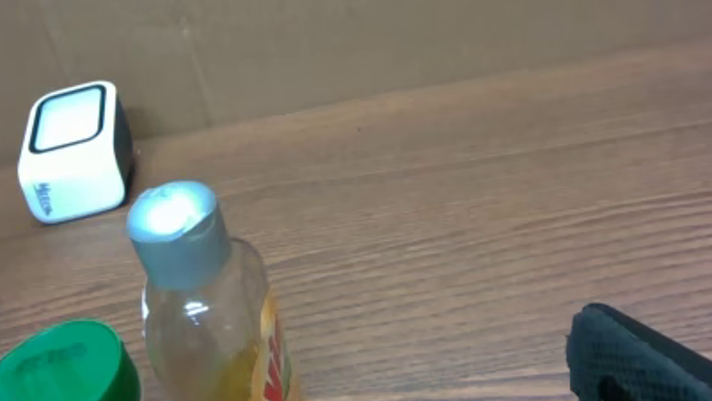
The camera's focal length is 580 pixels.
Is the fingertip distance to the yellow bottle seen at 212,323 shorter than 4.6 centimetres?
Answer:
No.
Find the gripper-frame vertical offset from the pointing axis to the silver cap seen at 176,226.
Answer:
3.6 centimetres down.
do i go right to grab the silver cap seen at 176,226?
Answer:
No.
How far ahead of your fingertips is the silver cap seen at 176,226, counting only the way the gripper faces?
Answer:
Around 8.0 centimetres.
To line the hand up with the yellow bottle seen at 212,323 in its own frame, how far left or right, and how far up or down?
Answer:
2.8 centimetres to the left and 7.1 centimetres down.
